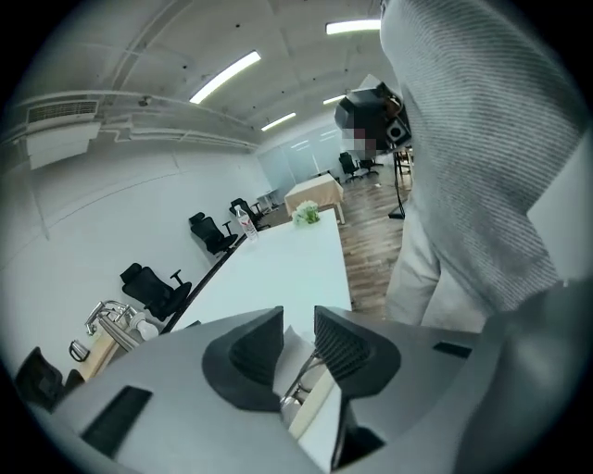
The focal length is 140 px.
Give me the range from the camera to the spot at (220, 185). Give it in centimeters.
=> I'd estimate 334.9 cm.
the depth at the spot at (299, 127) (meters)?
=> Depth: 4.375 m.
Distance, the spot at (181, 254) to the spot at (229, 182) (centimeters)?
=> Close to 250.7 cm.
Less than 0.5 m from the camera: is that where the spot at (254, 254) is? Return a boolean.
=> false
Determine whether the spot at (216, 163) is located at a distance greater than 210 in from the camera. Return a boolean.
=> false
